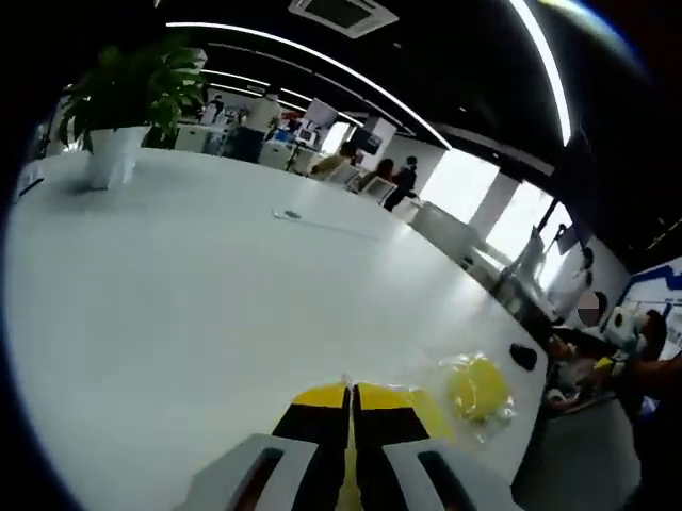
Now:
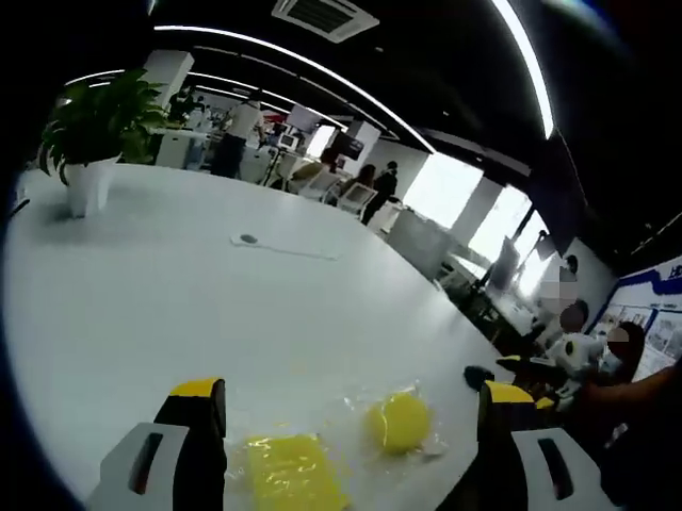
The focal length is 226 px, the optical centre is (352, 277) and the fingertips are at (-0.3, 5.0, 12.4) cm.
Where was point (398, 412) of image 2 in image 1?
[479, 375]
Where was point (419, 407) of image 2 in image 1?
[495, 370]
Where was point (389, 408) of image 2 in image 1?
[472, 370]
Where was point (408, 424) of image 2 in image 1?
[490, 385]
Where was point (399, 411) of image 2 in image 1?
[480, 374]
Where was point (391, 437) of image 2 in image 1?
[478, 398]
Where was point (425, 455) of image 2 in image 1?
[500, 419]
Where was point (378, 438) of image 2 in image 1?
[467, 400]
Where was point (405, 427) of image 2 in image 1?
[488, 388]
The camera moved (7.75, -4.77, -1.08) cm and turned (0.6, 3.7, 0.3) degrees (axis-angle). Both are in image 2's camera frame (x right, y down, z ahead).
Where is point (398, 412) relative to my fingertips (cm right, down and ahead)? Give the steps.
Same point in image 1: (479, 375)
Lens distortion: too large to triangulate
Depth: about 22.8 cm
Right of the camera: about 5.4 cm
Down from the camera: about 15.9 cm
Offset = (right, down, depth) - fingertips = (5.4, 15.9, 22.8) - (-0.3, 5.0, 12.4) = (5.7, 10.9, 10.4) cm
Would closing now pinch that exact spot? no
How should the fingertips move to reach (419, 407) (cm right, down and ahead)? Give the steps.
Same point in image 1: (495, 370)
Lens distortion: too large to triangulate
Depth: about 24.5 cm
Right of the camera: about 8.5 cm
Down from the camera: about 16.5 cm
Offset = (right, down, depth) - fingertips = (8.5, 16.5, 24.5) - (-0.3, 5.0, 12.4) = (8.8, 11.5, 12.1) cm
Would closing now pinch that exact spot? no
